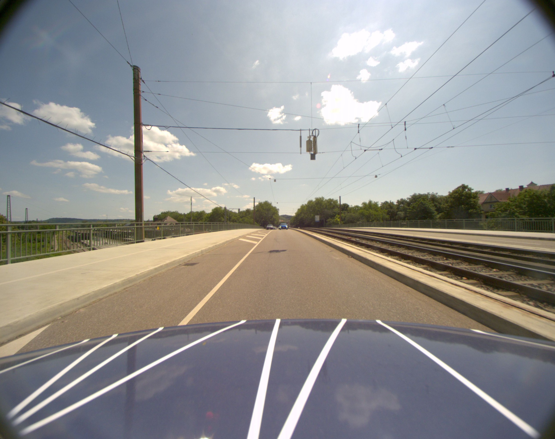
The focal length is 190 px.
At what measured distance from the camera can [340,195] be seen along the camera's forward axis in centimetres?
6940

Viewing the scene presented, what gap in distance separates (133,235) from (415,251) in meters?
14.2

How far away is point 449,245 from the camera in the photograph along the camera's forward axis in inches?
390

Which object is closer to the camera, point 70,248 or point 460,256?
point 460,256

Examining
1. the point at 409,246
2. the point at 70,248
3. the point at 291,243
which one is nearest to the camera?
the point at 70,248

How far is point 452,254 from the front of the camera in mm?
7097

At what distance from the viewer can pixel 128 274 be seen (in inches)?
219

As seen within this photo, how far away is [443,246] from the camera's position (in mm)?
9907

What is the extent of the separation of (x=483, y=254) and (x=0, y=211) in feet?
330

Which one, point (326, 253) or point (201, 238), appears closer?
point (326, 253)

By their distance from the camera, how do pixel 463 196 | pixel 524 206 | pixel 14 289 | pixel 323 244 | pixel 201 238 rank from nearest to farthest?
pixel 14 289 → pixel 323 244 → pixel 201 238 → pixel 524 206 → pixel 463 196

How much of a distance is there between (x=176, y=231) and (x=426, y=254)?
16165 mm

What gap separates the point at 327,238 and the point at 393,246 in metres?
5.09

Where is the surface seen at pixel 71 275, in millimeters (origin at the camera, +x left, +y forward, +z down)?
(5717, 5389, 1479)

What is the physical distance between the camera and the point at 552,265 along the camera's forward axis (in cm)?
588

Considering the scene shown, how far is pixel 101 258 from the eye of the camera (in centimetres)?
757

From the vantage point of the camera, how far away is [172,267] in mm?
6769

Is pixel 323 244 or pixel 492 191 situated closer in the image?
pixel 323 244

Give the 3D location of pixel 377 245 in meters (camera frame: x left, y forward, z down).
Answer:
(-5.32, 10.53, 1.28)

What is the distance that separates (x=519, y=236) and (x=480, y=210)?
44403 millimetres

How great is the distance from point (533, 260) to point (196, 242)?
1534cm

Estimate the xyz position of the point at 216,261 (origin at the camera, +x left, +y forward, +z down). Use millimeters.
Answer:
(2619, 8253, 1688)

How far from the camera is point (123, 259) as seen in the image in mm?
7481
